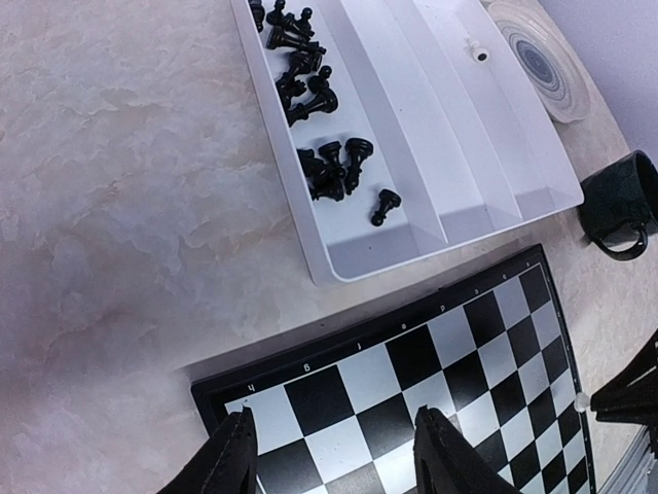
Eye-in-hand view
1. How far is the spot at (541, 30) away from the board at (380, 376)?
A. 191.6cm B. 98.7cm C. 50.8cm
C. 50.8cm
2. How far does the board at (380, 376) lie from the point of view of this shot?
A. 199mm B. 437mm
A. 199mm
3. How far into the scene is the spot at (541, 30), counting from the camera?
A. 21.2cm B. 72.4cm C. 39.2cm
C. 39.2cm
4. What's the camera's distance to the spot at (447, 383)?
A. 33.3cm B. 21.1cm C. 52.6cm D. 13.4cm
B. 21.1cm
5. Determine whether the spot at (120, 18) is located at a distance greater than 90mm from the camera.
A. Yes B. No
A. Yes
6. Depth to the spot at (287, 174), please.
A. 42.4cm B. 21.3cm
B. 21.3cm
